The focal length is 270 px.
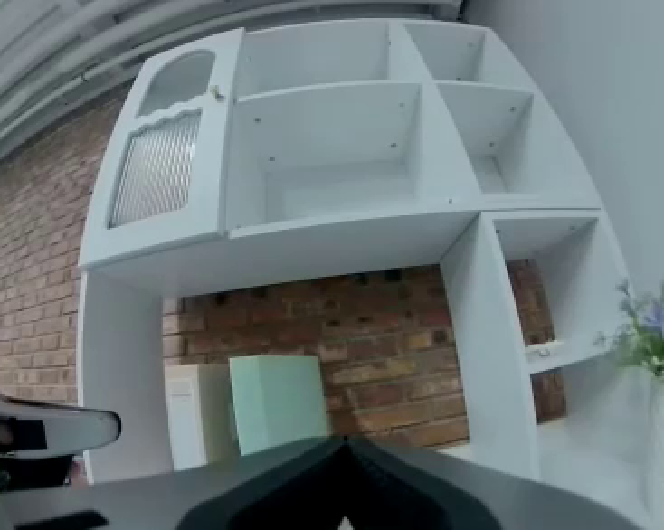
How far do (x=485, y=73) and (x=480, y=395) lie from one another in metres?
0.879

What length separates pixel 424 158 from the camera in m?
0.582

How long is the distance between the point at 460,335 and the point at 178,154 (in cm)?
66.2

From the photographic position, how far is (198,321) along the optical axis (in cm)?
68.1

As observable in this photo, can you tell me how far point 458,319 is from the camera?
0.525 m

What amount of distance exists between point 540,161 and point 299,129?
566mm

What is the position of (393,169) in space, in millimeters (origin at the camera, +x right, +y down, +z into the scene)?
(166, -266, 730)

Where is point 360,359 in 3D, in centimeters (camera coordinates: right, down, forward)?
(6.9, 22.4, 62.0)

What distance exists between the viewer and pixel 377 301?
2.191 feet

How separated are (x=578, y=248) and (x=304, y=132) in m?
0.658

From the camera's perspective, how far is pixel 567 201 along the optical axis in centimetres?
40.4

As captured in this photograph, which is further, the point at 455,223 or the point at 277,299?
the point at 277,299

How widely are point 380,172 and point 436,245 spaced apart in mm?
305

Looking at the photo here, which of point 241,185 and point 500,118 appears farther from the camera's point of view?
point 500,118

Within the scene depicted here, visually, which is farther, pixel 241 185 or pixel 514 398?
pixel 241 185

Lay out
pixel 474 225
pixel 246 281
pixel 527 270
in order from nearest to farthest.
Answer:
pixel 474 225 → pixel 246 281 → pixel 527 270

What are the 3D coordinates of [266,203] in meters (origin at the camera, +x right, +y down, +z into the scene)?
(-0.172, -0.164, 0.716)

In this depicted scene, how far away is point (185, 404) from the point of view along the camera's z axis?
1.023ft

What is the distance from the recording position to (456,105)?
0.568 m

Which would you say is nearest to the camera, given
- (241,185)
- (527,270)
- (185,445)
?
(185,445)

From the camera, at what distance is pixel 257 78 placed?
73.4 cm

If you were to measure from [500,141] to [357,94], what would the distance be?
426 mm

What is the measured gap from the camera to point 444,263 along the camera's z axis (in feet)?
1.915
